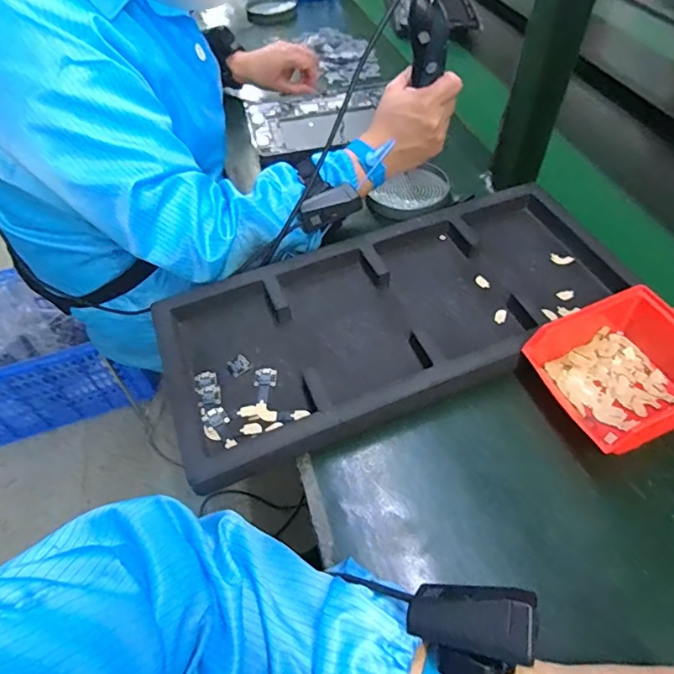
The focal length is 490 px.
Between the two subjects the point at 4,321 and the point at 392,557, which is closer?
the point at 392,557

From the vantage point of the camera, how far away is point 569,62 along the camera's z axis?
0.53m

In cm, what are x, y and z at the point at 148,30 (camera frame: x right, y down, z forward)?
(-20.3, -33.1, 54.2)

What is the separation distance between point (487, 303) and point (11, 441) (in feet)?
4.16

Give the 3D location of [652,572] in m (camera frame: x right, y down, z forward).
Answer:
(0.248, 0.185, 0.378)

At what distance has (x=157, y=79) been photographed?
1.696ft

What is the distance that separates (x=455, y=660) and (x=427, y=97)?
0.53 m

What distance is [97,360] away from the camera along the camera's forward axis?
4.009 ft

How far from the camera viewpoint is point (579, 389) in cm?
47.0

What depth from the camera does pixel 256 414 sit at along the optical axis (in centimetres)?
46.9

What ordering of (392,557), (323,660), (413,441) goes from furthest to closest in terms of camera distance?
(413,441), (392,557), (323,660)

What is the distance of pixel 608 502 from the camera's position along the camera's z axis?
413mm

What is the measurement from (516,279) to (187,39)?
1.606ft

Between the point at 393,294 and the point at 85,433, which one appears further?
the point at 85,433

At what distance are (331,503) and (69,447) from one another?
1093 millimetres

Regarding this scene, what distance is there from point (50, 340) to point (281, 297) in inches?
41.26

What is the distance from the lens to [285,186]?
57.0cm

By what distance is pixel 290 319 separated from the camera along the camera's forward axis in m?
0.53

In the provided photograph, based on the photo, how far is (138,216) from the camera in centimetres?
50.1

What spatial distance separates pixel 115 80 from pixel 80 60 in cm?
3.2

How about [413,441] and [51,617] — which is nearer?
[51,617]

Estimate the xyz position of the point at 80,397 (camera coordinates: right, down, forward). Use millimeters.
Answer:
(-654, 154, 1297)

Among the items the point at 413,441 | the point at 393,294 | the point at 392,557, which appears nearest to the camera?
the point at 392,557
